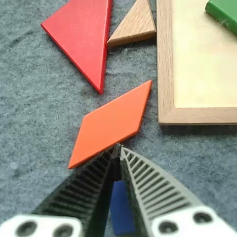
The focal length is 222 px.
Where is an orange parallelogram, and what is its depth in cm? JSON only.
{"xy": [113, 124], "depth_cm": 13.8}
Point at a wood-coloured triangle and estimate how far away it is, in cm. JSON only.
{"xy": [135, 25], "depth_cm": 15.1}
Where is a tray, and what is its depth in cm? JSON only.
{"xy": [165, 59], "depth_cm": 14.3}
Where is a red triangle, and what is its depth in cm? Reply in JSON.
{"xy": [81, 34], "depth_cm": 15.3}
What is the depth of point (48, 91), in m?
0.156
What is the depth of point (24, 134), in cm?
15.1
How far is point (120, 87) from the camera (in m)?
0.151
